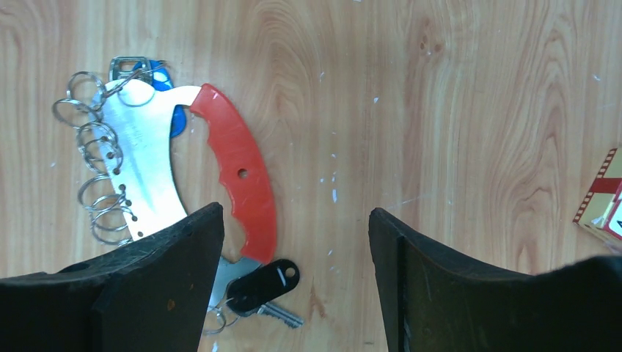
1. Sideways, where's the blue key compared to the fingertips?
83mm to the left.
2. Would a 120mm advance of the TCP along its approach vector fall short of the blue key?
No.
